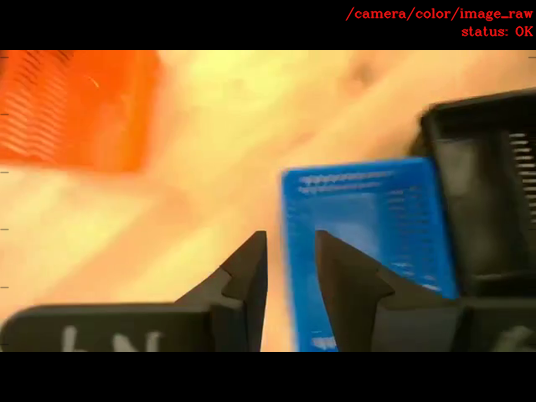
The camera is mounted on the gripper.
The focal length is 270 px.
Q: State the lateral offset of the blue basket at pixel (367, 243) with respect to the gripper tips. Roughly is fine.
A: right: 8 centimeters
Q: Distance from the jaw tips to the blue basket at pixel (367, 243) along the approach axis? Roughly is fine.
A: 12 centimeters
